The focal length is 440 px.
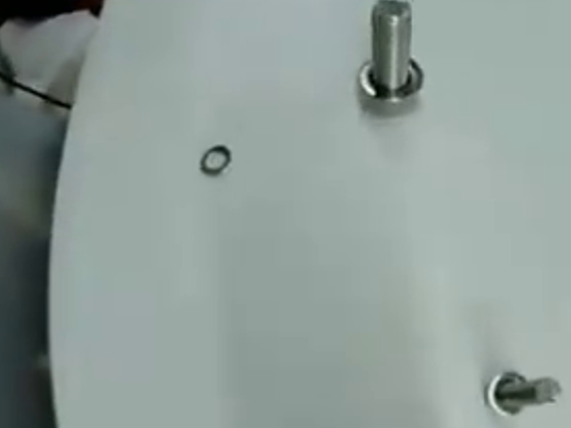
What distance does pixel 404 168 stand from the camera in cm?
22.0

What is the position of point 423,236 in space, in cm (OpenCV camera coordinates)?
(6.5, 1.0, 20.2)

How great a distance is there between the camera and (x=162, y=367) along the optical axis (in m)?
0.205

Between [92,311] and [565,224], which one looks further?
[92,311]

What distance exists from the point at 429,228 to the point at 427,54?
4.64 inches

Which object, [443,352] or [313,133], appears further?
[313,133]

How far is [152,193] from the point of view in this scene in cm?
24.9

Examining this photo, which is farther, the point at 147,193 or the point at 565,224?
the point at 147,193

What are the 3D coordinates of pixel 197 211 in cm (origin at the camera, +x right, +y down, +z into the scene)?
(-4.8, -0.2, 23.6)

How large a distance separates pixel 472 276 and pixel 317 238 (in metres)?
0.076

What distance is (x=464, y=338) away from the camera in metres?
0.178

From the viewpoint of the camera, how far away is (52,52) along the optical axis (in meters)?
0.805

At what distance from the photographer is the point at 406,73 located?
0.704 feet

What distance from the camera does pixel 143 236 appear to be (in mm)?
238

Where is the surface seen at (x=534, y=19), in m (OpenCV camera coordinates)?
(0.162, -0.144, 0.251)

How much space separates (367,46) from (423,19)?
4.6 cm

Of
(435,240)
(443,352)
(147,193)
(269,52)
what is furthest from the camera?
(269,52)

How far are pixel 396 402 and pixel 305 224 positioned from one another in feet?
0.313

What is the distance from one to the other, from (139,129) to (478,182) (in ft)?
0.681

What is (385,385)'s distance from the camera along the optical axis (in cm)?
17.7

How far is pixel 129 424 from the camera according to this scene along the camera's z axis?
19.7cm

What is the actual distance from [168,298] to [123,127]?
127mm

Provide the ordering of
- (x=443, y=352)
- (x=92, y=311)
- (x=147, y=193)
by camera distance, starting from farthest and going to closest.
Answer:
(x=147, y=193), (x=92, y=311), (x=443, y=352)
